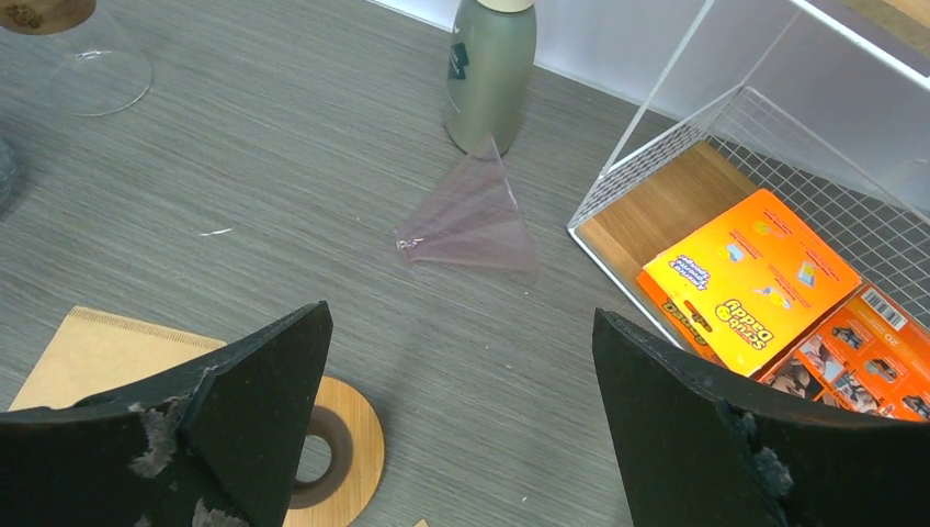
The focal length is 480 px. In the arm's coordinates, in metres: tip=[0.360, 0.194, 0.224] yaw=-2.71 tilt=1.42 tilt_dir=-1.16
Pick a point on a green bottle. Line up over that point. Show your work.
Green bottle: at (492, 67)
Going straight down, the gripper lands at: (431, 442)
Error right in the image ≈ 0.033 m
Error up in the image ≈ 0.253 m
Image right, in the arm's axes = (cos(yaw), sin(yaw)) = (cos(-2.71), sin(-2.71)) = (-0.908, -0.418)
Image up, in the arm's axes = (-sin(yaw), cos(yaw)) = (0.418, -0.908)
Move = error right × image right + error up × image up = 0.033 × (-0.908, -0.418) + 0.253 × (0.418, -0.908) = (0.076, -0.244) m
New position = tip + move = (0.360, 0.194) + (0.076, -0.244) = (0.436, -0.050) m
Distance to move = √(0.076² + (-0.244)²) = 0.256 m
Lined up to begin with (within 0.02 m)? 0.256 ≥ 0.02, so no
